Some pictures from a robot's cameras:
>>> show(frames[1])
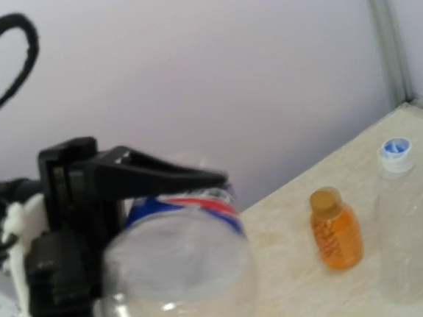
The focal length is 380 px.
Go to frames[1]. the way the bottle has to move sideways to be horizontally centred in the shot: left.
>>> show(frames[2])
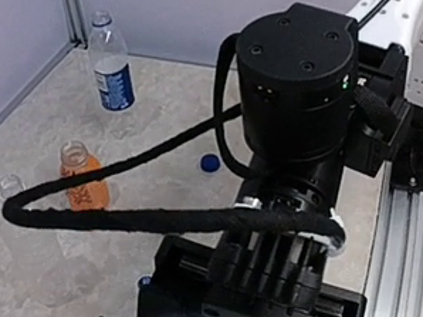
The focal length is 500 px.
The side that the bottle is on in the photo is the left.
